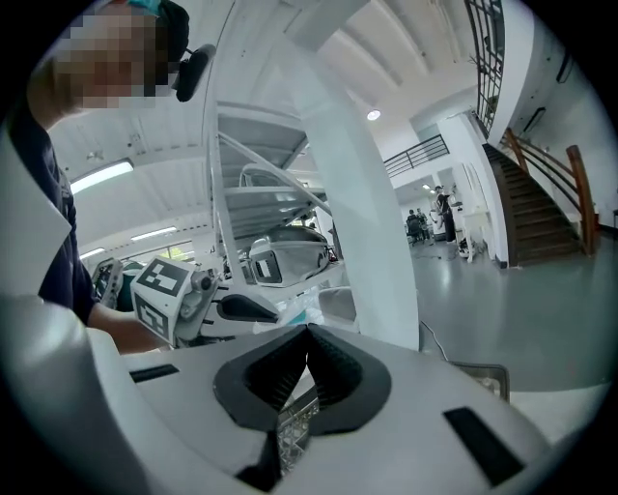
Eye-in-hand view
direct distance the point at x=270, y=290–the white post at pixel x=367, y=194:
0.51 metres.
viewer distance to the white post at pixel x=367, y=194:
0.50 metres.
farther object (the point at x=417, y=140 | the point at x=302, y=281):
The point at x=417, y=140.
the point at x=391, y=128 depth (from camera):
3.90 metres.
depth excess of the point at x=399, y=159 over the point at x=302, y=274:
3.55 metres.
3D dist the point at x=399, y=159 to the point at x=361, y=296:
5.64 metres.
